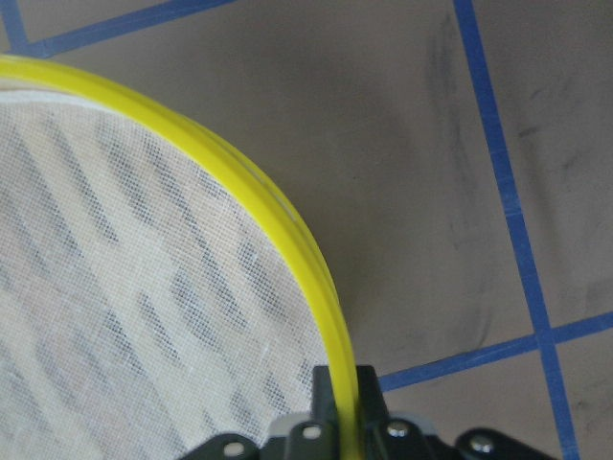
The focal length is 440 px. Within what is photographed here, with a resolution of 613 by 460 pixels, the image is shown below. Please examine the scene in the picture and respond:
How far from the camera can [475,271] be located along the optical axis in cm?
25.4

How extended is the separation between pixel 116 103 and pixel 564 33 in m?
0.240

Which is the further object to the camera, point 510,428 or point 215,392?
point 510,428

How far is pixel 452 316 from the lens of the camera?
257mm

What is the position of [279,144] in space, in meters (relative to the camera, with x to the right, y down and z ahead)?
(-0.018, -0.046, 0.247)

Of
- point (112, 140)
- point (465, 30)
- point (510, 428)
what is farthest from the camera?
point (510, 428)

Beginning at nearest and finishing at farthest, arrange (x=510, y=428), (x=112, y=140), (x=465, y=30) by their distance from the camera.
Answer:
(x=112, y=140)
(x=465, y=30)
(x=510, y=428)

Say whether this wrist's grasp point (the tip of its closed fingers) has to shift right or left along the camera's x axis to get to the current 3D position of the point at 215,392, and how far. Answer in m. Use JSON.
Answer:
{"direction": "left", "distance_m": 0.046}

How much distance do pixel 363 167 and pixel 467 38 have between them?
9.0cm

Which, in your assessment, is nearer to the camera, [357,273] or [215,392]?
[215,392]

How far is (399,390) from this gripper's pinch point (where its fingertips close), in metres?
0.115

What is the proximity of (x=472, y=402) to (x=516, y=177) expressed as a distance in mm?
134

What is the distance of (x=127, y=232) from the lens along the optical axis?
15.3 centimetres

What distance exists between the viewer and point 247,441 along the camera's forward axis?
0.354 feet

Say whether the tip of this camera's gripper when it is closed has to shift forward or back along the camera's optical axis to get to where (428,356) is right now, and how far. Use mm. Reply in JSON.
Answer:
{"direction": "forward", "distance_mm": 99}

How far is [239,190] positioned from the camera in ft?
0.384

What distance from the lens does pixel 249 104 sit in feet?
0.803

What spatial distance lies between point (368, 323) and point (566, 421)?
0.440 feet

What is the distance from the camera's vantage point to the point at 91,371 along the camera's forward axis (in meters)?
0.160

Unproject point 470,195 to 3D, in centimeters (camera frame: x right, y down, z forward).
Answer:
(9.0, -1.8, 25.0)

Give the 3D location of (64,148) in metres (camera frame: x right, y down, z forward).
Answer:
(-0.083, -0.026, 0.147)

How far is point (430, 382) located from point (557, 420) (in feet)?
0.265

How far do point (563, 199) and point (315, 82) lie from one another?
15.5 cm

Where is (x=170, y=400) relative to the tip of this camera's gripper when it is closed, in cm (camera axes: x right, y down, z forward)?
(-6.2, 0.3, 0.1)

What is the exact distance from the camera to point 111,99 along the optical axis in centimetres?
11.7

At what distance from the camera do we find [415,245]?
25.3 centimetres
